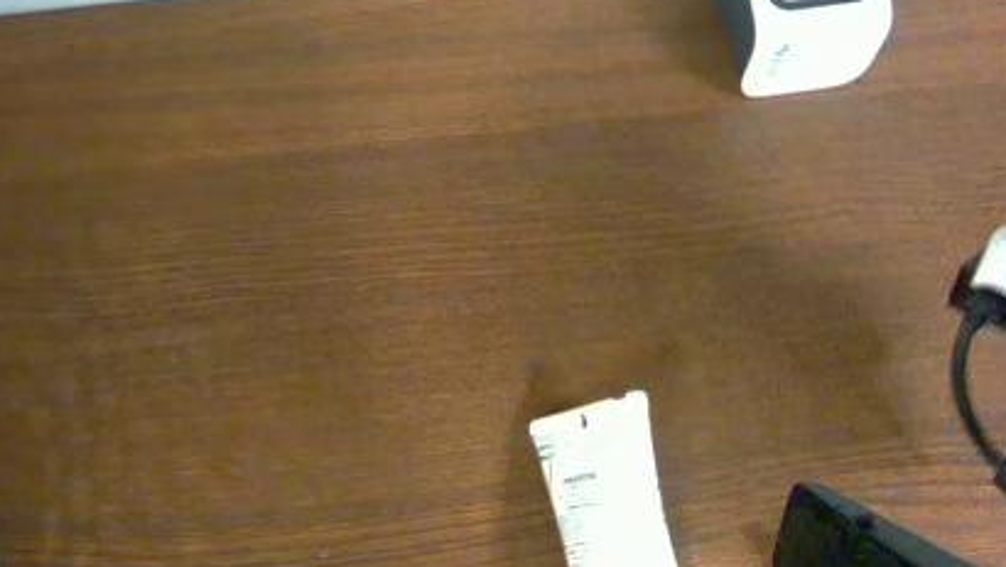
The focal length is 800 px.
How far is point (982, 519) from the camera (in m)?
0.439
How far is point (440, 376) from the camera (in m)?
0.487
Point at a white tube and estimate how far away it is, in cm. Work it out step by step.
Pixel: (592, 438)
Edge pixels: (568, 563), (669, 541)
Apparent size = √((669 - 568)² + (563 - 541)²) = 103 px
True size ≈ 5.5 cm
Distance = focal length × true size / apparent size = 800 × 5.5 / 103 = 42.7 cm
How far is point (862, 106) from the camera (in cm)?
55.0
